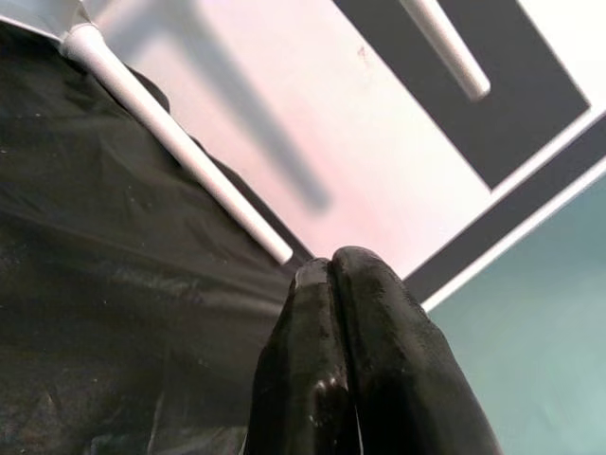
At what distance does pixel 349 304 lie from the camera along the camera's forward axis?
2.75 inches

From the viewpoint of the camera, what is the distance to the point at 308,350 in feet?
0.198

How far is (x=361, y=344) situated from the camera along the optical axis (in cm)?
6.2

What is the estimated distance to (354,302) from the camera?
6.9cm

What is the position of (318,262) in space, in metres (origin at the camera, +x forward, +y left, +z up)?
(0.091, -0.004, -0.009)

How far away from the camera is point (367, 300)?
6.8 centimetres

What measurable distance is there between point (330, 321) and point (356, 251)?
0.023 meters

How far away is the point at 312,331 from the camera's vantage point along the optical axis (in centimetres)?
6.4

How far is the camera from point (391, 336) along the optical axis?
0.199 feet

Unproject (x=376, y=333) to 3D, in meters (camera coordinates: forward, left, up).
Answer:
(0.062, -0.012, -0.018)

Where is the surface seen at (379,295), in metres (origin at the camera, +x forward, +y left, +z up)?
(0.069, -0.014, -0.013)

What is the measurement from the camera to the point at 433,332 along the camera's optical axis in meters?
0.065

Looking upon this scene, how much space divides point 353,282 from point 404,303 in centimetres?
1.1

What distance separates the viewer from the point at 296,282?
79mm
